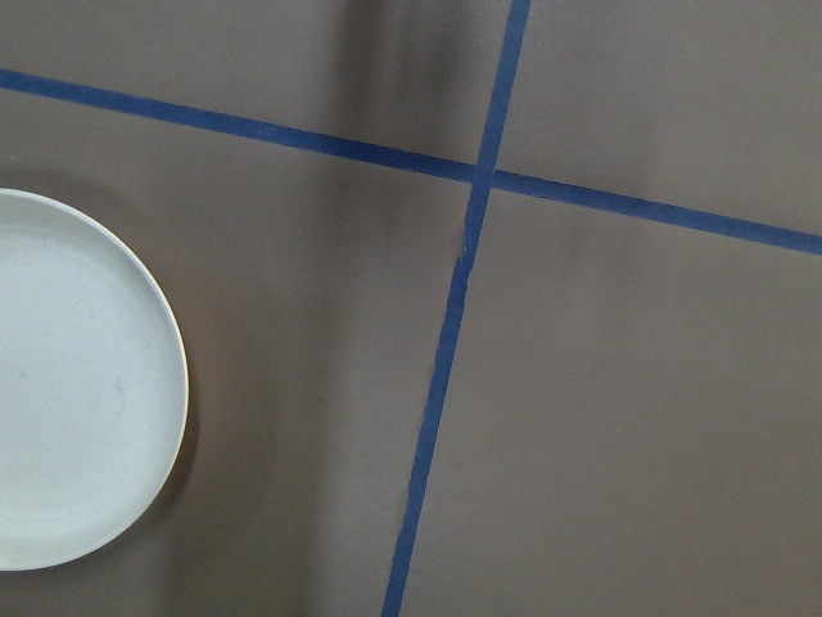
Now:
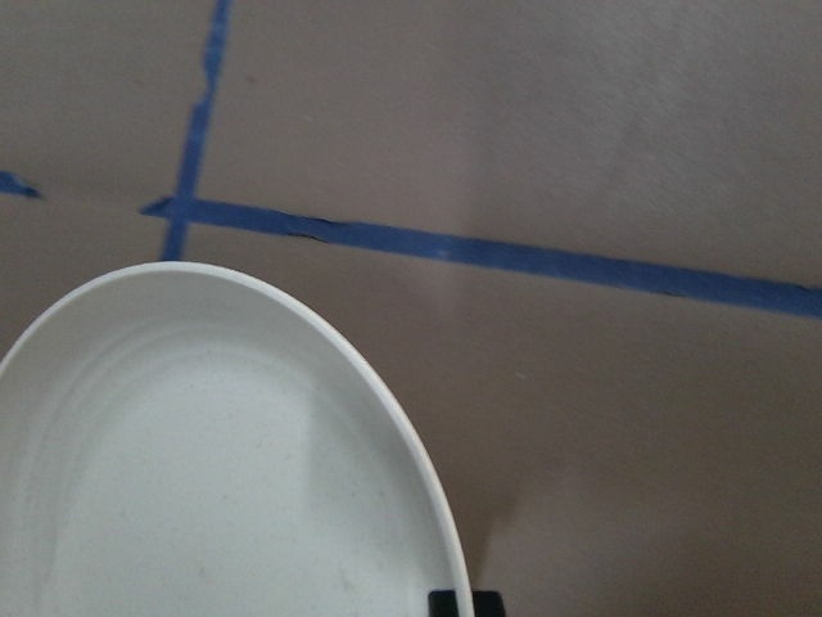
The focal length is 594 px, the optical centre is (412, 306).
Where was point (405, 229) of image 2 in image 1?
out of view
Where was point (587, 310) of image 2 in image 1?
[52, 115]
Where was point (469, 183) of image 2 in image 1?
out of view
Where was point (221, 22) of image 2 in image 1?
out of view
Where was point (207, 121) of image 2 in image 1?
out of view
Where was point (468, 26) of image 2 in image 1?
out of view
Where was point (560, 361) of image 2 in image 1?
[36, 148]
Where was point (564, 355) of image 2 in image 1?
[38, 144]
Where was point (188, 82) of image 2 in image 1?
out of view
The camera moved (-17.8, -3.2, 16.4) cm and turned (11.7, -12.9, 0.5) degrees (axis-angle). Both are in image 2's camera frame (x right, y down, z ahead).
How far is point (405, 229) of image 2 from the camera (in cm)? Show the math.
Same point in image 1: out of view, so can't triangulate
Depth ~ 22.5 cm
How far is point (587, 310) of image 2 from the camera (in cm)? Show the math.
Same point in image 1: (52, 115)
Lens distortion: small
With the camera's turn undone = (52, 115) rotated by (-11.7, 12.9, -0.5) degrees = (225, 257)
Disparity in x = 225 - 587 = -362 px
Pixels from centre = 225 - 412 = -187 px
Depth = (focal length * move right - pixels from centre * move ahead) / disparity = (594 * (-17.8) - (-187) * 16.4) / (-362) = (-10573.2 - (-3066.8)) / (-362) = -7506.4 / (-362) = 20.7 cm
